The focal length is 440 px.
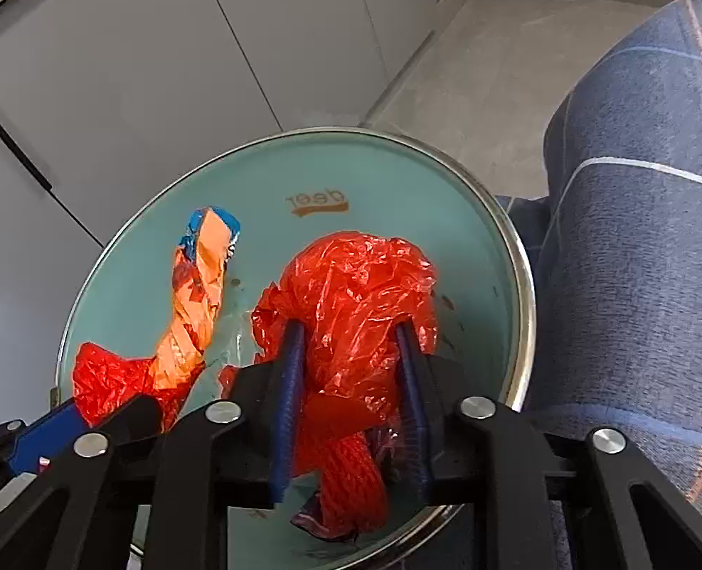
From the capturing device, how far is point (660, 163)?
0.129 m

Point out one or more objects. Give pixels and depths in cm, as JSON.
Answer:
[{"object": "crumpled red plastic bag", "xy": [363, 292], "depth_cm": 11.6}]

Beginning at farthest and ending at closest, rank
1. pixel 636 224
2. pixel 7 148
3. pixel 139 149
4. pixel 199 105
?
pixel 199 105 → pixel 139 149 → pixel 7 148 → pixel 636 224

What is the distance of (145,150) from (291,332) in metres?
0.584

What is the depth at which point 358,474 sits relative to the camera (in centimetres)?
12.5

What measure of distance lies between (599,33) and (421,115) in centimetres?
74.3

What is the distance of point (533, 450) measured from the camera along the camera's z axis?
0.069 m

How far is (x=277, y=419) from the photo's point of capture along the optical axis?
0.267 feet

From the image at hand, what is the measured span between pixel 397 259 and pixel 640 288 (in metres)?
0.074

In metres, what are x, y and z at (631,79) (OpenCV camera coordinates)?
(0.132, -0.090, 0.157)

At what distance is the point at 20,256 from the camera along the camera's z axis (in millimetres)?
457

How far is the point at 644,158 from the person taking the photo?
0.133 meters

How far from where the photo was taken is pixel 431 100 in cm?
113.2

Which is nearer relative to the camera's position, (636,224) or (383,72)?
(636,224)

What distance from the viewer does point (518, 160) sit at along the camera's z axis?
0.948 meters

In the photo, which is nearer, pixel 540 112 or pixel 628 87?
pixel 628 87

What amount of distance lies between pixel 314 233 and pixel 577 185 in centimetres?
17.0

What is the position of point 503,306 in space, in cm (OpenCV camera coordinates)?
(5.7, 0.9, 15.8)
